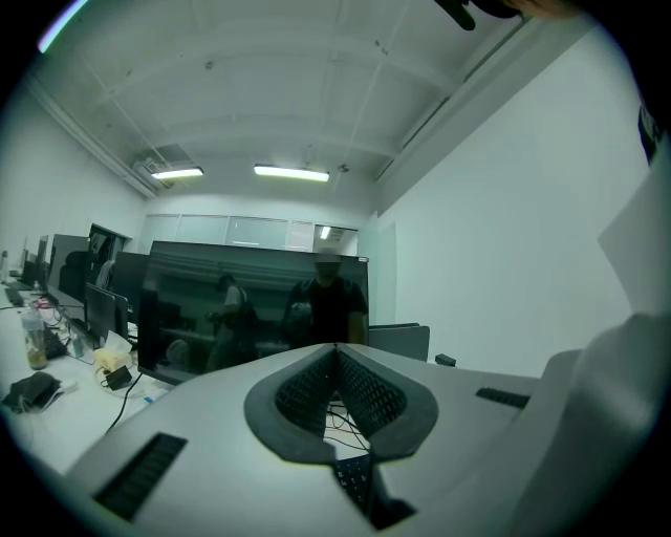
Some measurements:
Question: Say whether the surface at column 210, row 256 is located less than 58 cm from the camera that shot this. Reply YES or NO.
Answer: YES.

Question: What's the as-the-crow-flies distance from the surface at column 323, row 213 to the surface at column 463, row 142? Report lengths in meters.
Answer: approx 3.159 m

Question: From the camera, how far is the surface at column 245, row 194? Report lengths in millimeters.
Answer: About 3453 mm from the camera.

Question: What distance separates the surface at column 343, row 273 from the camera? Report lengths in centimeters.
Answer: Roughly 47.6 cm from the viewpoint.

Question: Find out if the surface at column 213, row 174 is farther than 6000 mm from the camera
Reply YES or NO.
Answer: NO.

